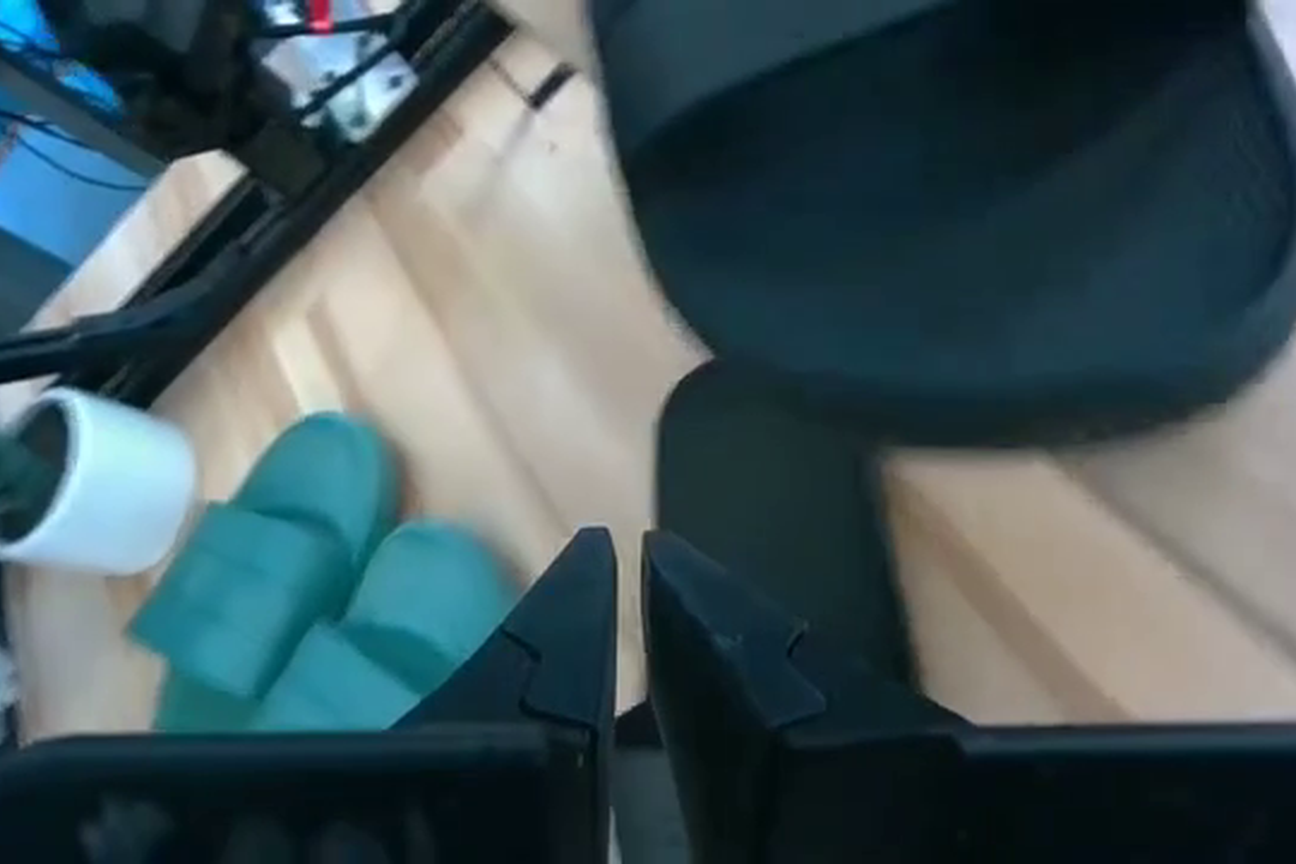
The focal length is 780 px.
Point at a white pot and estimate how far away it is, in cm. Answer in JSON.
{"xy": [106, 526], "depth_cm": 43.4}
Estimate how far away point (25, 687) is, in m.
0.502
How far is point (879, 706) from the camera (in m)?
0.062
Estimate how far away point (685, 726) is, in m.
0.086
